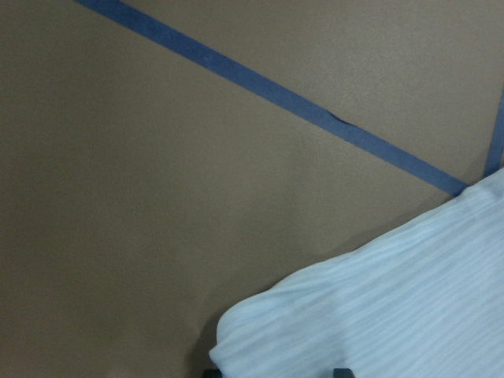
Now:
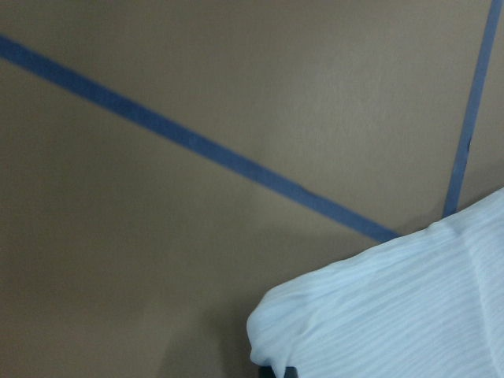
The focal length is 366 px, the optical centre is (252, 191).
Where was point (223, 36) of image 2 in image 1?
out of view
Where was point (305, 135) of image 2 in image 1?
[335, 57]
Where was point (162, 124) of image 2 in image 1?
[173, 37]
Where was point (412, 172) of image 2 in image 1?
[455, 104]
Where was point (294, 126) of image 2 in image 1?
[323, 47]
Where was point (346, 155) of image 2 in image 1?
[382, 82]
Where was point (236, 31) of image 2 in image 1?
out of view
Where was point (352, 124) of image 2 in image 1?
[388, 47]
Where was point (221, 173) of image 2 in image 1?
[241, 96]
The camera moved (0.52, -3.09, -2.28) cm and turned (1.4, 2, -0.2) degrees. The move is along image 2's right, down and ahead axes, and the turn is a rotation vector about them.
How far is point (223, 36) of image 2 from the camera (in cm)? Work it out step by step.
In image 1: out of view, so can't triangulate
Depth by eye ≈ 20.7 cm
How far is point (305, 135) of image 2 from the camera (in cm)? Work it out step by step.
In image 1: (335, 57)
Lens distortion: small
With the camera's turn undone = (335, 57) rotated by (-1.4, -2, 0.2) degrees = (321, 68)
Disparity in y = 68 − 135 = -67 px
Pixels from centre = 68 − 191 = -123 px
Depth = (focal length × move down − pixels from centre × move ahead) ÷ disparity = (366 × (-3.09) − (-123) × (-2.28)) ÷ (-67) = (-1130.94 − 280.44) ÷ (-67) = -1411.38 ÷ (-67) = 21.1 cm
